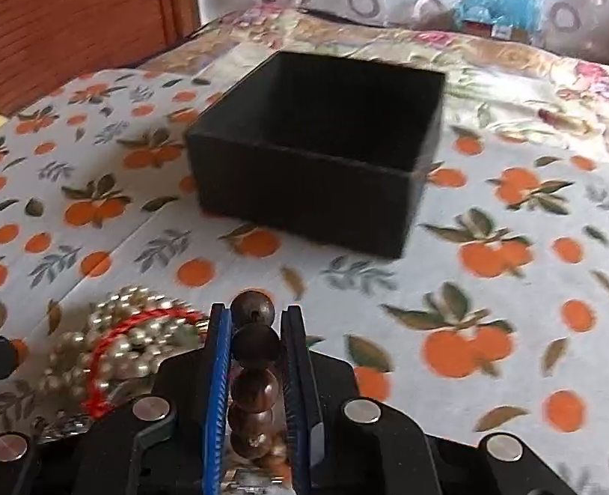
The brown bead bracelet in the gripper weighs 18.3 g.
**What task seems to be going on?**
The gripper seems to be picking up beaded jewellery, perhaps to put it in the open box.

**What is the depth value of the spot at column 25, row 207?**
28.8 centimetres

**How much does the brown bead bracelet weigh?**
18.3 g

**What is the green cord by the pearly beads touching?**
The cord by the pearly beads is red, not green, and it lies against those beads.

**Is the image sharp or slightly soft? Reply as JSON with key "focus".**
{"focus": "slightly soft"}

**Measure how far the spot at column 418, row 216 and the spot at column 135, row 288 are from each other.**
16.4 centimetres

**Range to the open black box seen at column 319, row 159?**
21.5 centimetres

